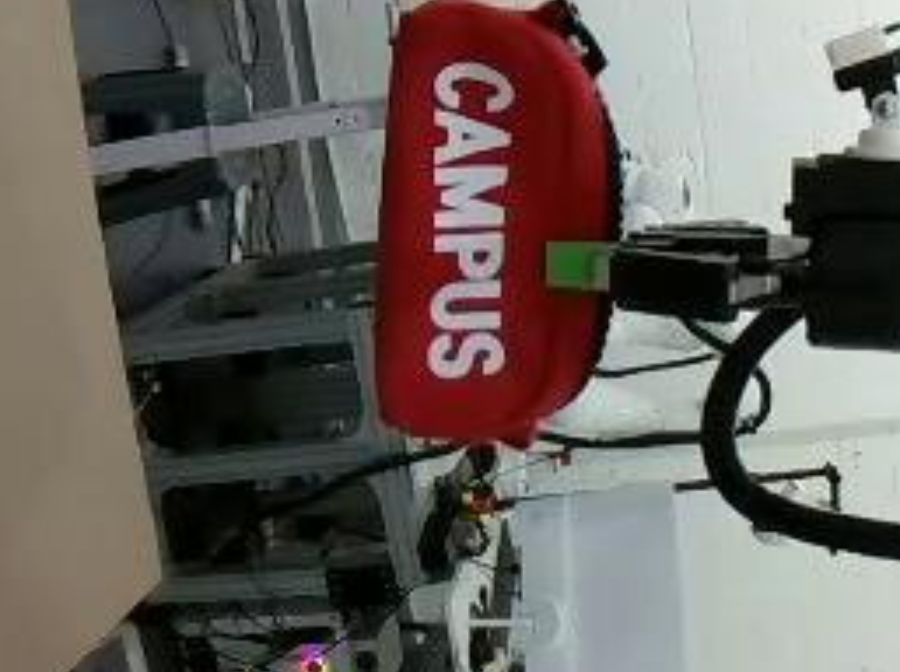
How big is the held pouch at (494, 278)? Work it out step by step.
Actual size ~ 20.7 cm
Edge pixels: (488, 443), (505, 6)
Size in pixels = sqrt((505 - 488)**2 + (443 - 6)**2) = 437 px
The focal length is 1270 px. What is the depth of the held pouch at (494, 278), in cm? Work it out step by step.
Depth = focal length * actual size / size in pixels = 1270 * 20.7 / 437 = 60.2 cm
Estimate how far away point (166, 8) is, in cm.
329.4
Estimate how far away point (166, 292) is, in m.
3.152
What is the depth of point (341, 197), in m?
4.459
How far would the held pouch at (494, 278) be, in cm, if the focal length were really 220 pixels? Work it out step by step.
Depth = focal length * actual size / size in pixels = 220 * 20.7 / 437 = 10.4 cm
